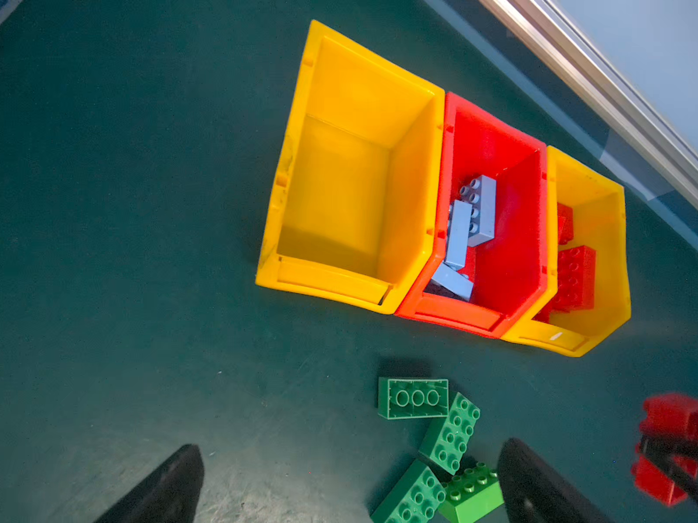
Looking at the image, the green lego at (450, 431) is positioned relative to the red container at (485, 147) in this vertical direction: down.
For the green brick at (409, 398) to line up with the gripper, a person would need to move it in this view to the left.
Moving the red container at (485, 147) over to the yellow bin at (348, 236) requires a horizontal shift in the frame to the left.
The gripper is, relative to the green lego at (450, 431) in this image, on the left.
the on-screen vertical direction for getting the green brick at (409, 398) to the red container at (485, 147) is up
